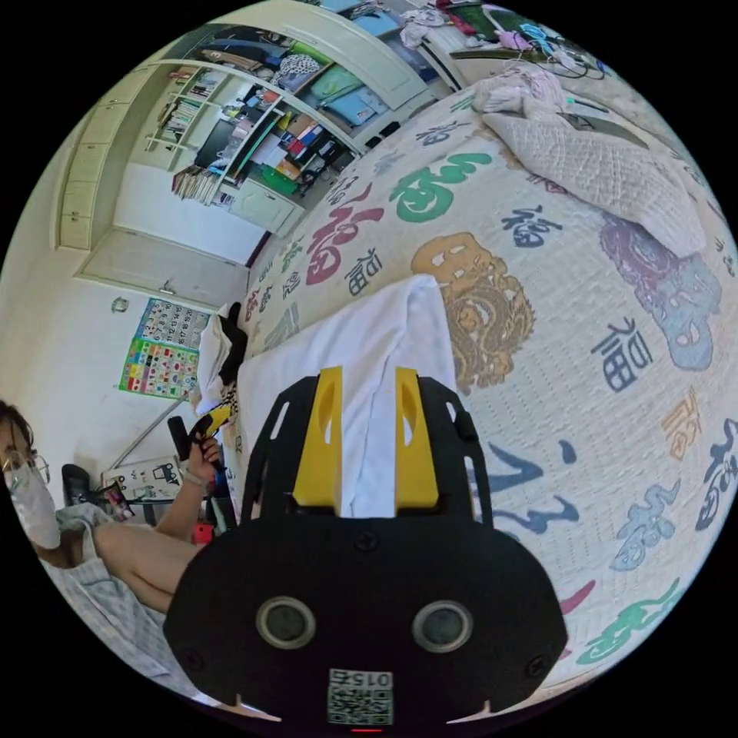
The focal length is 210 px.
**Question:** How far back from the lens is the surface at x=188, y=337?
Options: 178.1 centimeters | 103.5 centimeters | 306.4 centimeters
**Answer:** 178.1 centimeters

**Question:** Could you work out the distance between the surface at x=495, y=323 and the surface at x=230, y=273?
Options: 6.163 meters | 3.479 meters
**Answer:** 3.479 meters

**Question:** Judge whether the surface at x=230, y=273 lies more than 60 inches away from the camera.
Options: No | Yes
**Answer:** Yes

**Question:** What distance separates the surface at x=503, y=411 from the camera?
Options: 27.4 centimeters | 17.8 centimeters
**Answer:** 17.8 centimeters

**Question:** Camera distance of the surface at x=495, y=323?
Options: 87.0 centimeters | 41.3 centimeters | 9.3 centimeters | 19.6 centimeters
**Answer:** 19.6 centimeters

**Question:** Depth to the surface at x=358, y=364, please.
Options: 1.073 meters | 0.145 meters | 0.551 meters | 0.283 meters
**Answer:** 0.283 meters

